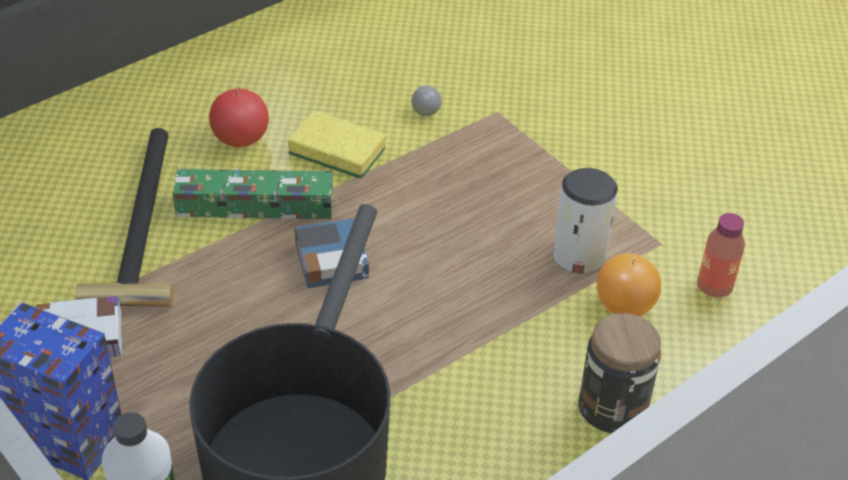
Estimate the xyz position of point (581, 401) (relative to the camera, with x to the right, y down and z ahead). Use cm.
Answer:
(17.2, 17.6, 142.5)

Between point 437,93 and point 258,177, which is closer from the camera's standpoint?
point 258,177

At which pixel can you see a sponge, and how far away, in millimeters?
(337, 144), 1723 millimeters

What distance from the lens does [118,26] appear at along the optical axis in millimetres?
1829

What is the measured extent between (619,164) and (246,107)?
50.2 cm

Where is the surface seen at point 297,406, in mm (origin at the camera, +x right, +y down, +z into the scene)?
(-139, 183, 1433)

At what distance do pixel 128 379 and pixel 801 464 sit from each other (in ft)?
2.700

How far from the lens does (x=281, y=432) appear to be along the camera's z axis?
1407mm

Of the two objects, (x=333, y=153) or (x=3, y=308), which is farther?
(x=333, y=153)

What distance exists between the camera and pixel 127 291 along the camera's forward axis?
1522 millimetres

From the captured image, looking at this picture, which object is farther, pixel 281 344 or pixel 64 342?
pixel 281 344

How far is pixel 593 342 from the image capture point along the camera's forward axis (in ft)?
4.472

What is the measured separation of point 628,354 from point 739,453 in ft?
1.876

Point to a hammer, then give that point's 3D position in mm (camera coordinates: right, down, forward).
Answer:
(137, 239), at (-348, -1, 1586)

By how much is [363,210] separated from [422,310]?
16.1cm

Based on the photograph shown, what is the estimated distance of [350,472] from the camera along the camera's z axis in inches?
49.58

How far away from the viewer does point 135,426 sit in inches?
47.88

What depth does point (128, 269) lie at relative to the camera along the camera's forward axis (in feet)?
5.077

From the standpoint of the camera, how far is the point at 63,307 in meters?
1.495
